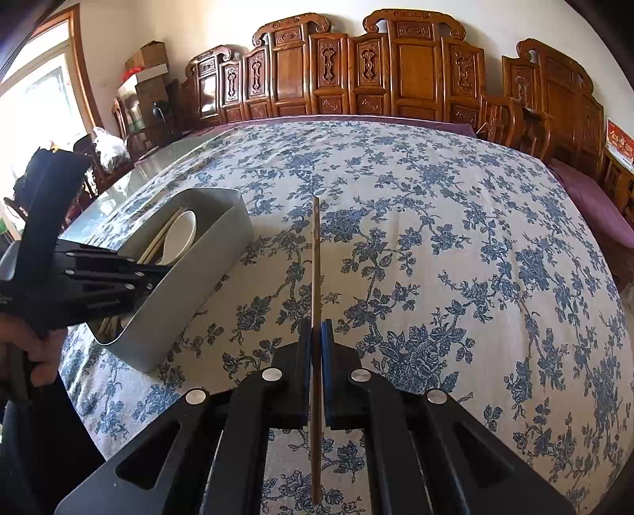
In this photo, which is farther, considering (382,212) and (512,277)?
(382,212)

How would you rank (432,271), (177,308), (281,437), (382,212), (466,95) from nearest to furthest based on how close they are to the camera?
(281,437) < (177,308) < (432,271) < (382,212) < (466,95)

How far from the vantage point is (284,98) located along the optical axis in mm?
1185

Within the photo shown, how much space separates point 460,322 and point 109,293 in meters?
0.251

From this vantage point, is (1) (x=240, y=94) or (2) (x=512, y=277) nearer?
(2) (x=512, y=277)

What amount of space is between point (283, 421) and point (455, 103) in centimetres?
132.4

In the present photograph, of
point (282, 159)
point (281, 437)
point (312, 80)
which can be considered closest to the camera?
point (281, 437)

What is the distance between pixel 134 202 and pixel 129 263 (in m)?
0.405

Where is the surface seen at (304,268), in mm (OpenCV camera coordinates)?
(-10, 1, 232)

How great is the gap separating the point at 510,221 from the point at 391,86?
3.576 ft

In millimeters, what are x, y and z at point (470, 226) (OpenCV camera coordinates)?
(181, -48, 243)

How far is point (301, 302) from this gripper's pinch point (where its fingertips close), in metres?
0.076

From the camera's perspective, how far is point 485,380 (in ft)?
0.432

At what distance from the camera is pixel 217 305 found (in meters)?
0.213

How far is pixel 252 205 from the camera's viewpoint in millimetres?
325

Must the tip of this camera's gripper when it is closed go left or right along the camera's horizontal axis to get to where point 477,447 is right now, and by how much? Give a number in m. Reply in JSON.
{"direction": "right", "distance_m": 0.043}

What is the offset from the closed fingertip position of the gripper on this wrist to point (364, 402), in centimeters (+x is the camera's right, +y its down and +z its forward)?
(1.5, 0.7, -6.0)

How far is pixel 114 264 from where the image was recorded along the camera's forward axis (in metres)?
0.164

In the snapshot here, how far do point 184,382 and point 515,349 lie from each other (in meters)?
0.271

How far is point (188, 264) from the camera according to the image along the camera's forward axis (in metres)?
0.188

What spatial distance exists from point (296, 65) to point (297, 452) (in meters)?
1.569

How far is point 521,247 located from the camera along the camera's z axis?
0.210m

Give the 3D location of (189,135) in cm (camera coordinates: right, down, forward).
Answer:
(-91.0, -95.2, 140.7)

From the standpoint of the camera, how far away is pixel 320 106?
3.736 feet

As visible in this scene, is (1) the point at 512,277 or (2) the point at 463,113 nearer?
(1) the point at 512,277

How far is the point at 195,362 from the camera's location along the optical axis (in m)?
0.174

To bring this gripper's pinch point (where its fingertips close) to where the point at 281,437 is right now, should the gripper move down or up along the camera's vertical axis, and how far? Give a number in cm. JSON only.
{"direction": "down", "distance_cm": 7.5}
